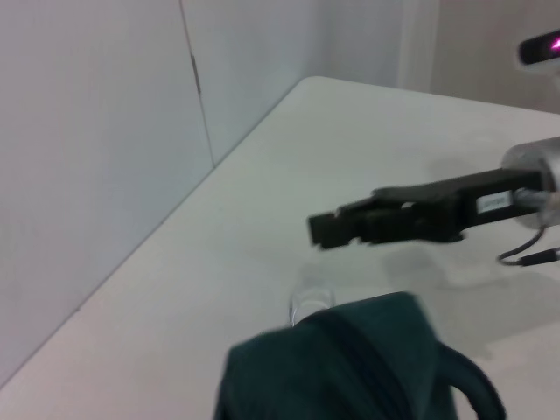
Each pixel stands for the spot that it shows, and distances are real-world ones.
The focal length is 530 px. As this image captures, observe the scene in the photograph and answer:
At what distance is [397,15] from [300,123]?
491 millimetres

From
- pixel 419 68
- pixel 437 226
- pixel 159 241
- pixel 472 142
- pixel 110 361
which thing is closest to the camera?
pixel 437 226

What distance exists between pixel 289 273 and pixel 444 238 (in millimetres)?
181

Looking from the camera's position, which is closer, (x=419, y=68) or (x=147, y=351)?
(x=147, y=351)

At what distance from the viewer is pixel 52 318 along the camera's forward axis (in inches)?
19.00

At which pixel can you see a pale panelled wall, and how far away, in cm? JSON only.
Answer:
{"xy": [106, 131], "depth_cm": 47.0}

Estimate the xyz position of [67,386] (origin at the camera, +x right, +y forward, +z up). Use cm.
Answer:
(-17.3, 45.0, -14.5)

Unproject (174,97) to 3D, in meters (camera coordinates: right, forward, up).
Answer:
(-0.101, 0.540, 0.116)

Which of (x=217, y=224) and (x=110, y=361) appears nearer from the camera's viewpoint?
(x=110, y=361)

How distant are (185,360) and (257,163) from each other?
28.4cm

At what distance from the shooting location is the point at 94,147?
463 mm

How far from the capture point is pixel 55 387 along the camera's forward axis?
1.476ft

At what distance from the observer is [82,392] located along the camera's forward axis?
444 millimetres

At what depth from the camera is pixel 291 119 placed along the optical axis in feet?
2.407

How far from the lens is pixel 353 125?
2.344ft

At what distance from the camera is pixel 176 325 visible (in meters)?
0.488

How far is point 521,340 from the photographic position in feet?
1.486

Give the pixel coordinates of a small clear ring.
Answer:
(314, 301)

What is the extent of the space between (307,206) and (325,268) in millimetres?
96
